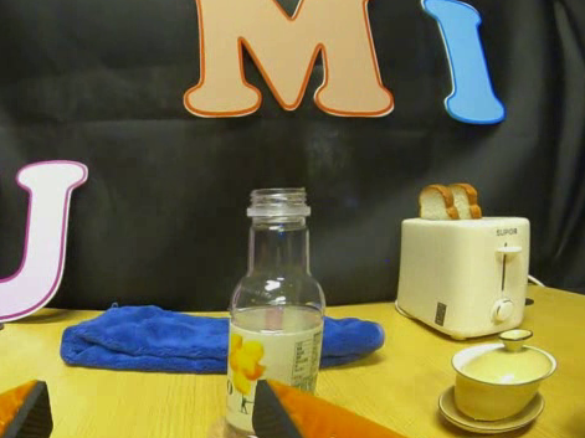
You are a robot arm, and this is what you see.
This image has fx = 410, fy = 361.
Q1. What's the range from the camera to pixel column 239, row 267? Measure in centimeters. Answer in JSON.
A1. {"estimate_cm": 61.9}

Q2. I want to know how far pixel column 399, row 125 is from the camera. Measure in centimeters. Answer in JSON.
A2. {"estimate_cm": 66.1}

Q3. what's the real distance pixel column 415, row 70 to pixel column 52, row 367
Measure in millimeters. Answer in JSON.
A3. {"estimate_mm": 745}

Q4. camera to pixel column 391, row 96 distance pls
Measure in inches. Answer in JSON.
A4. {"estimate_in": 25.6}

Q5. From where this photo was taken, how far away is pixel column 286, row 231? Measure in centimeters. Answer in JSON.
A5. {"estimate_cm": 22.0}

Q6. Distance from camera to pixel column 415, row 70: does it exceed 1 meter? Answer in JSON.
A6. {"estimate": false}

